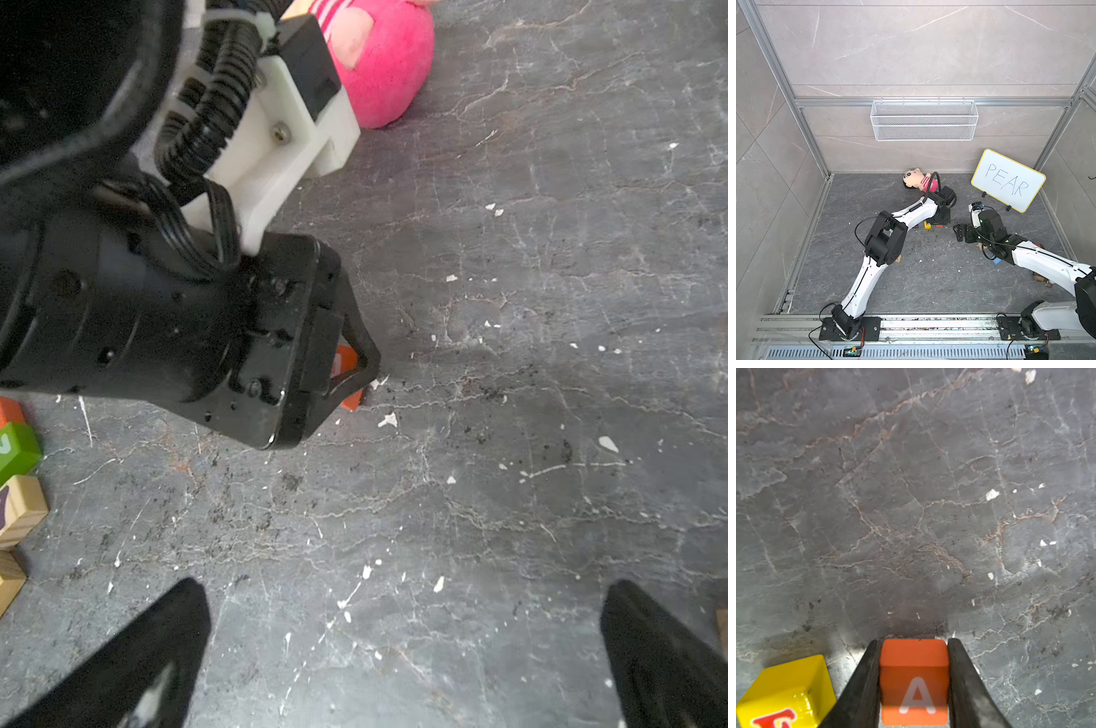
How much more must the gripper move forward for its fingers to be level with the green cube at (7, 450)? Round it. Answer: About 6 in along the axis.
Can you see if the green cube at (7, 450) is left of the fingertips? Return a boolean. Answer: True
